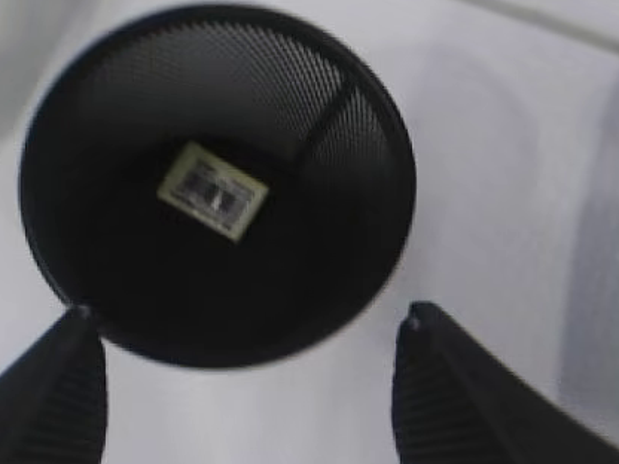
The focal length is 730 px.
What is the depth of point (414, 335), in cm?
10.5
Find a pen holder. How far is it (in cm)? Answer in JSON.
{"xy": [219, 185], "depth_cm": 24.4}
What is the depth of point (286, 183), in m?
0.247
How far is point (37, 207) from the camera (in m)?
0.150
